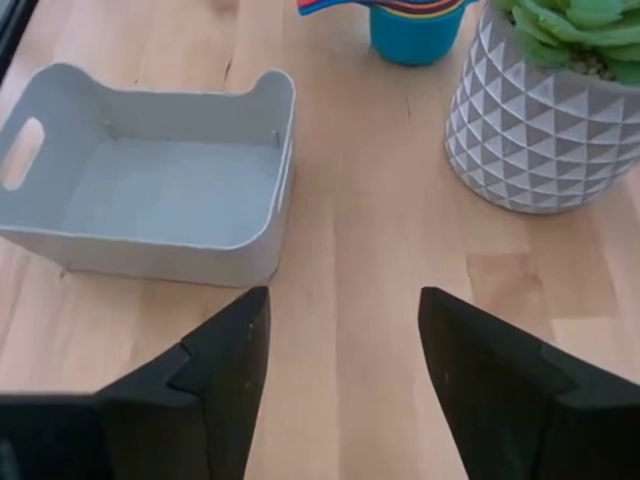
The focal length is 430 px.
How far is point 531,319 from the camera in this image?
287 mm

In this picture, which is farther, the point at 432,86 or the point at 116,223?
the point at 432,86

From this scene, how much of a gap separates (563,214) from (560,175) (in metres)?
0.065

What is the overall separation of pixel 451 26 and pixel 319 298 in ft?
0.822

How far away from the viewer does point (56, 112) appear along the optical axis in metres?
0.318

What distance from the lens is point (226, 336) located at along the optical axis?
7.5cm

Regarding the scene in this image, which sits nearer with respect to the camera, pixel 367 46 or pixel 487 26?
pixel 487 26

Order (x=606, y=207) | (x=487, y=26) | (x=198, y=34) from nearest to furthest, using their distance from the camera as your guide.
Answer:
1. (x=487, y=26)
2. (x=606, y=207)
3. (x=198, y=34)

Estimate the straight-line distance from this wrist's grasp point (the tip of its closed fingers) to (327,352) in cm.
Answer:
18.2

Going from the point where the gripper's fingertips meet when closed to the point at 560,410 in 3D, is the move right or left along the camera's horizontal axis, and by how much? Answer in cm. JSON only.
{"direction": "right", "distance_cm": 2.4}

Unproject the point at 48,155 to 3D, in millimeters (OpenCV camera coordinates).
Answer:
(-203, -63, 315)

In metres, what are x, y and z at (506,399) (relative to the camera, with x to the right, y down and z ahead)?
(0.030, 0.026, 0.069)

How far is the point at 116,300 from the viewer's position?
12.03 inches

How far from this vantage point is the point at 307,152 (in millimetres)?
358

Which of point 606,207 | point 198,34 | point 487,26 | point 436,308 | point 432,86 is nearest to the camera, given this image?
point 436,308

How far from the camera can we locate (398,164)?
34.7 cm

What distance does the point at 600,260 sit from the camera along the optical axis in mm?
303

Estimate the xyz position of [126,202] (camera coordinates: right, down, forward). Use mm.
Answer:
(-156, -30, 341)

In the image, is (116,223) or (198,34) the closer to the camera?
(116,223)

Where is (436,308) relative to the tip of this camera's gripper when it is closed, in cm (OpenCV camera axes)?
(1.7, -0.3, -1.6)

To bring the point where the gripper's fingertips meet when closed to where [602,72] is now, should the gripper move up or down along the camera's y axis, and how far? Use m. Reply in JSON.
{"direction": "up", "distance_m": 0.099}

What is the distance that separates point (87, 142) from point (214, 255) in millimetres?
199

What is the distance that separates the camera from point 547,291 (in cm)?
29.5

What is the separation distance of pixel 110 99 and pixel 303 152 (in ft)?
0.520

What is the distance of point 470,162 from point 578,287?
4.42 inches

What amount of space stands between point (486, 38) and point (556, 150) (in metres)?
0.077

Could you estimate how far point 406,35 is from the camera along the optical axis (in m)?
0.361
